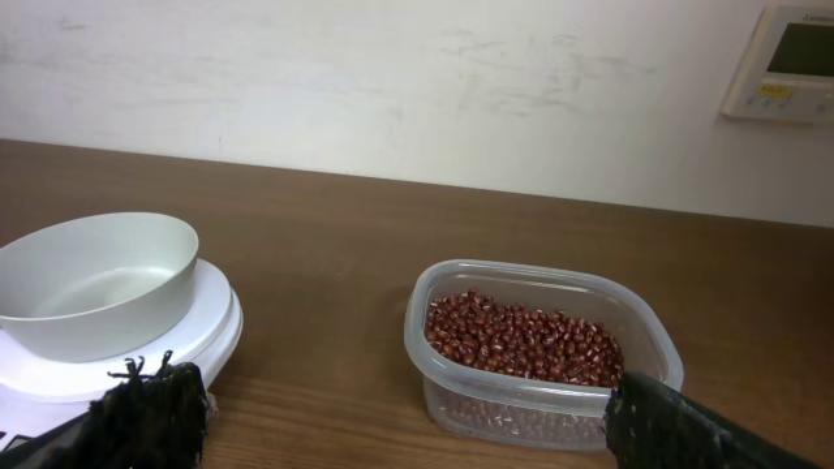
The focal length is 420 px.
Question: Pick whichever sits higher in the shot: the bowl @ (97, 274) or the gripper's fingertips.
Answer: the bowl @ (97, 274)

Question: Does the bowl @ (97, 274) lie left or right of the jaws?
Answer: left

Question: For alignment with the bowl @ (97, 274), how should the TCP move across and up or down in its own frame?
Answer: 0.236 meters left, 0.085 meters down

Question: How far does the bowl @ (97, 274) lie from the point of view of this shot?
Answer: 0.311 meters

